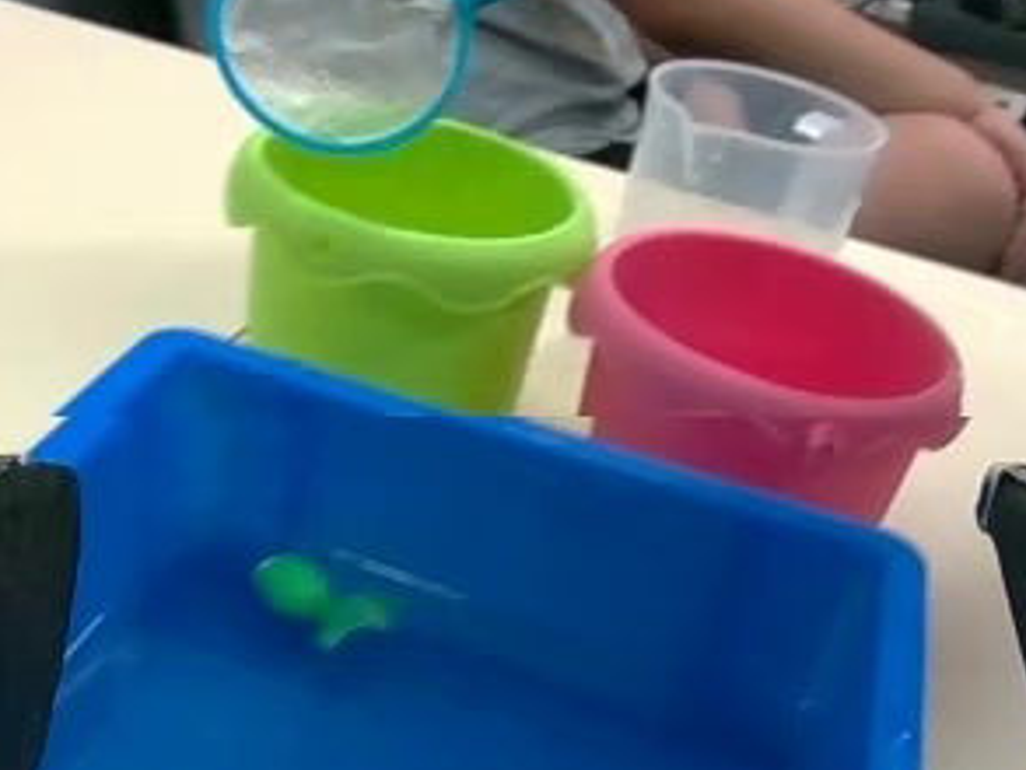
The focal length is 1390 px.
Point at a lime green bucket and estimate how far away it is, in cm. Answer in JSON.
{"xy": [407, 264], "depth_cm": 41.1}
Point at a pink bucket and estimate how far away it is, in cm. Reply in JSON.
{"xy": [726, 404], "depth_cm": 37.6}
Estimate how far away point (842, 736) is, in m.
0.298
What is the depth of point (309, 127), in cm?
41.3
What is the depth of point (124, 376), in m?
0.342
